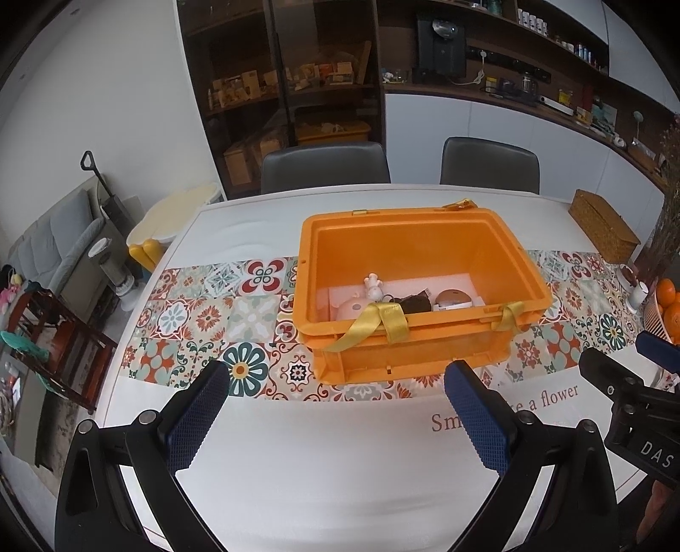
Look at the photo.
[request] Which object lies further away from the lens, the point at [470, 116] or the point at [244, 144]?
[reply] point at [244, 144]
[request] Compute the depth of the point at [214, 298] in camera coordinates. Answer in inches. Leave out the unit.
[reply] 18.5
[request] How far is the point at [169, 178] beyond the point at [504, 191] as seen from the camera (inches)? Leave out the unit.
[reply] 29.9
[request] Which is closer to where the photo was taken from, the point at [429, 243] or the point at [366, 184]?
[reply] point at [429, 243]
